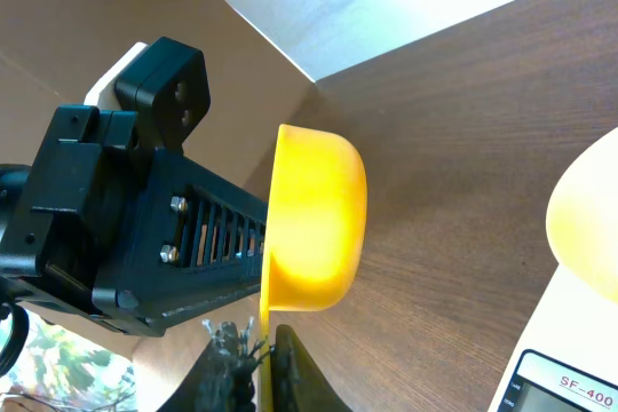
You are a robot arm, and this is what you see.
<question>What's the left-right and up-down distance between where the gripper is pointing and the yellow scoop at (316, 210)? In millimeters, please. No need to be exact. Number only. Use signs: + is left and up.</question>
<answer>[-16, 26]</answer>
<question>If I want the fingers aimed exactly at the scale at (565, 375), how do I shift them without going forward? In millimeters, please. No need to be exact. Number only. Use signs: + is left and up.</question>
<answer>[-169, -98]</answer>
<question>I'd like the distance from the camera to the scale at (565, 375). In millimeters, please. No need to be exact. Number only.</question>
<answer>203</answer>
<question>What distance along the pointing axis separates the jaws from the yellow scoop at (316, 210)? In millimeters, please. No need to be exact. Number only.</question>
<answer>24</answer>
